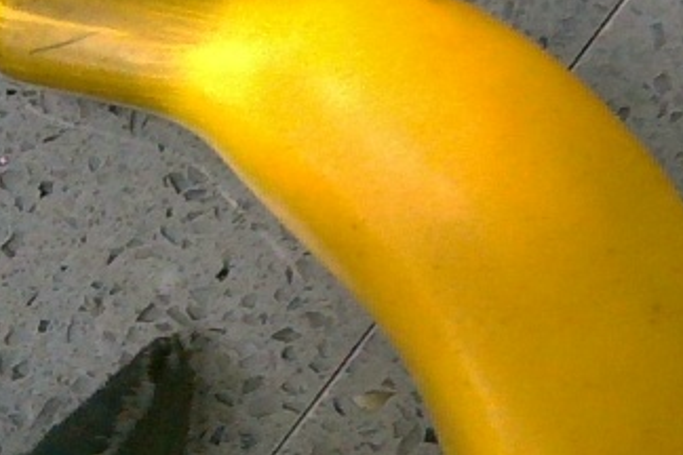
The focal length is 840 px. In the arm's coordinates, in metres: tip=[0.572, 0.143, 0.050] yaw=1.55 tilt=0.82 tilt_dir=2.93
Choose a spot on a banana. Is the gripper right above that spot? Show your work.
Banana: at (542, 281)
Going straight down, the gripper lands at: (457, 354)
Gap right in the image ≈ 0.003 m
Gap up in the image ≈ 0.006 m
Image right, in the arm's axes = (cos(yaw), sin(yaw)) = (cos(1.55), sin(1.55)) = (0.021, 1.000)
Image up, in the arm's axes = (-sin(yaw), cos(yaw)) = (-1.000, 0.021)
Move = gap right × image right + gap up × image up = 0.003 × (0.021, 1.000) + 0.006 × (-1.000, 0.021) = (-0.006, 0.003) m
New position = tip + move = (0.572, 0.143) + (-0.006, 0.003) = (0.566, 0.146) m
Length of the move = √((-0.006)² + 0.003²) = 0.007 m
Lined up (within 0.02 m)? 0.007 < 0.02, so yes
